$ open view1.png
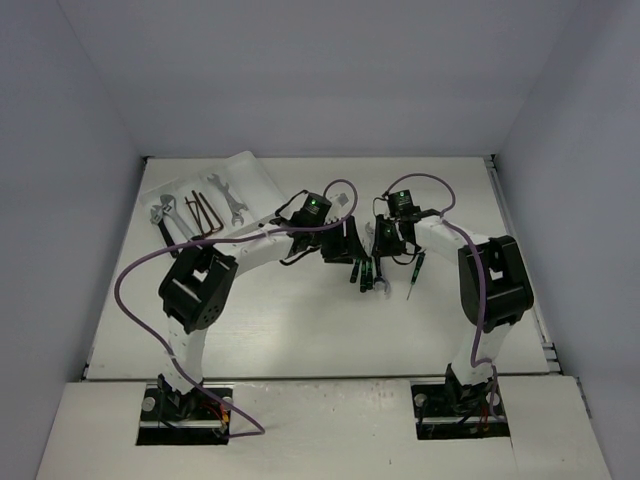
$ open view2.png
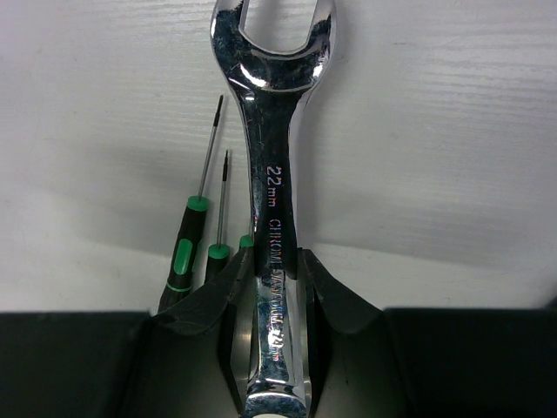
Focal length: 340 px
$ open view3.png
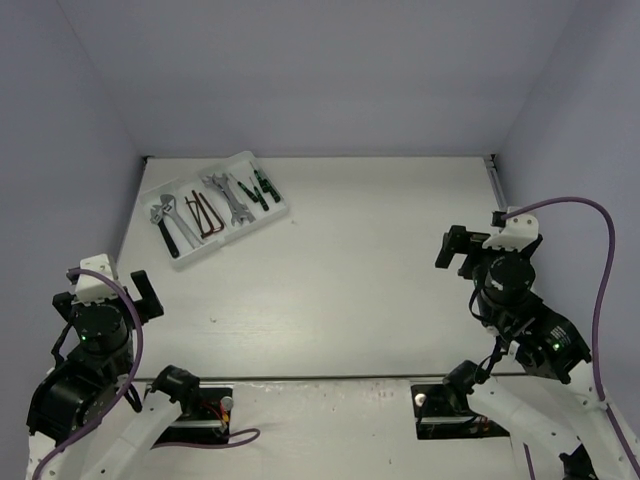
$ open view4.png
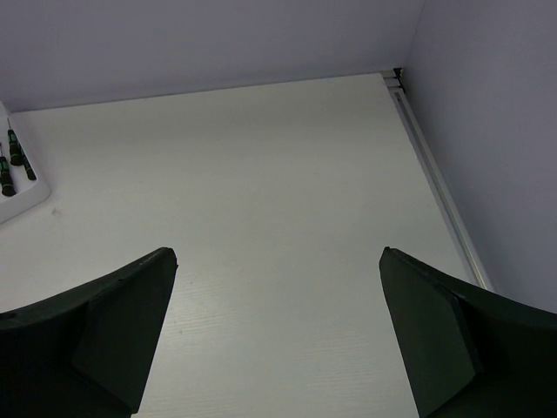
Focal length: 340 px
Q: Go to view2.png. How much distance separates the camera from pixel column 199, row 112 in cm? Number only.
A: 14.9
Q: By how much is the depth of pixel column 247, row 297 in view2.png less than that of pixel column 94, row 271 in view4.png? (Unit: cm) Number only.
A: 40.7
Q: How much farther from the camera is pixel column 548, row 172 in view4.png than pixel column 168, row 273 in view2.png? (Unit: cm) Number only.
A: 19.7
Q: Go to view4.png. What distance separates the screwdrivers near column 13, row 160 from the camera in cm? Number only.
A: 60.1
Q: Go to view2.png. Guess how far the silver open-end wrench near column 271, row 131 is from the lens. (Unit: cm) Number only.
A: 12.4
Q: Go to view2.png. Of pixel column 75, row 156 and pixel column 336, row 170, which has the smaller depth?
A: pixel column 336, row 170
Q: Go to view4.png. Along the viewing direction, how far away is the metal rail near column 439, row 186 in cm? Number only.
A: 55.0
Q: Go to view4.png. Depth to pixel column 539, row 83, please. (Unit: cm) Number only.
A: 38.7
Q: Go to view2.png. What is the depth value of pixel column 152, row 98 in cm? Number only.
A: 15.2
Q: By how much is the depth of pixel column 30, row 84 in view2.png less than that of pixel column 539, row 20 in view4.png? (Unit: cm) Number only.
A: 21.2
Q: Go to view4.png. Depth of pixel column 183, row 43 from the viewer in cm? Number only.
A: 62.6
